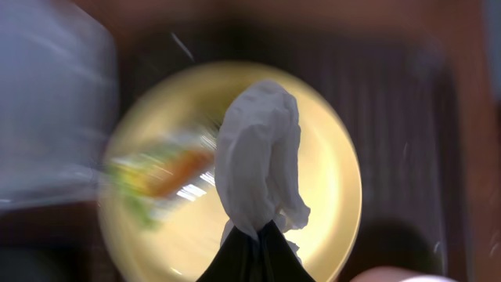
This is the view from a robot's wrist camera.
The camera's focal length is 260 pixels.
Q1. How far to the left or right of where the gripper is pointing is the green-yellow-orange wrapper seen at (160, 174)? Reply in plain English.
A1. 6.3 centimetres to the left or so.

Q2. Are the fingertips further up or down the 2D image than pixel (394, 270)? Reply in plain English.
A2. In the 2D image, the fingertips appear further up.

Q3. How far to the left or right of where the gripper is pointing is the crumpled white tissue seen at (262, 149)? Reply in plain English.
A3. 0.4 centimetres to the right or so.

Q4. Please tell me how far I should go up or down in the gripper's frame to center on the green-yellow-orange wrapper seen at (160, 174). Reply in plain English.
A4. It's 2.6 centimetres down.

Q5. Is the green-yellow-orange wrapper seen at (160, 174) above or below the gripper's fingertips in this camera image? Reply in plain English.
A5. The green-yellow-orange wrapper seen at (160, 174) appears above the gripper's fingertips in the camera image.

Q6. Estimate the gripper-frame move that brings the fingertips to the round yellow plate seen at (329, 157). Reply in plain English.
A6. Shift 5.9 centimetres to the right, 2.3 centimetres down and 9.8 centimetres forward.

